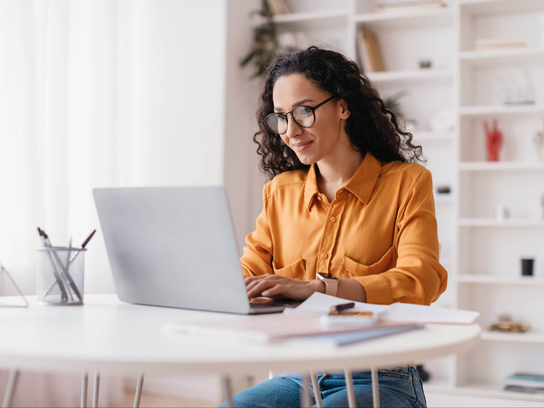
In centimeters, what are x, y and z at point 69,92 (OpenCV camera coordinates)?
(-97, -54, 283)

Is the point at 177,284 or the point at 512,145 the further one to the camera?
the point at 512,145

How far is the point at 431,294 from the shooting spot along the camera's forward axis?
1223 mm

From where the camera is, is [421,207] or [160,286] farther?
[421,207]

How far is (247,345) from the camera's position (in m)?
0.70

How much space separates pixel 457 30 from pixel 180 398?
2.51 meters

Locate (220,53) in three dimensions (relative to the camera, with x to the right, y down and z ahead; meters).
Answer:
(-0.29, -0.84, 3.28)

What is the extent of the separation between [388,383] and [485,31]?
9.38 ft

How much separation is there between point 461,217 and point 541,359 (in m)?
0.90

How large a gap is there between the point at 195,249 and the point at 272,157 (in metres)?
0.77

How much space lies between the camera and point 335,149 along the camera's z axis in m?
1.53

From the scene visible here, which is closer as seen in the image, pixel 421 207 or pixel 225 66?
pixel 421 207

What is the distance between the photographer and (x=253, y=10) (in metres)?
3.63

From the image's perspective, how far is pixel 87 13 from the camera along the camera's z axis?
2888mm

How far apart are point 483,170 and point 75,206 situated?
226cm

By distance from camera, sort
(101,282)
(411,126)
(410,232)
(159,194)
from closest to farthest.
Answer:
(159,194) < (410,232) < (101,282) < (411,126)

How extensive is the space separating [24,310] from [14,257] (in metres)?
1.61

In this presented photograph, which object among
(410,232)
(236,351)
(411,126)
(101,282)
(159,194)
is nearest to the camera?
(236,351)

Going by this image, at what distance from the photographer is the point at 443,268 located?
1285 mm

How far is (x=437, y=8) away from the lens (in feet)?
11.0

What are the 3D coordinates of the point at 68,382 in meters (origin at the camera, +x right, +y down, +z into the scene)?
(-0.94, 0.83, 2.72)

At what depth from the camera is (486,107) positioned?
325 centimetres

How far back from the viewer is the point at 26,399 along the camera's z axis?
261 cm
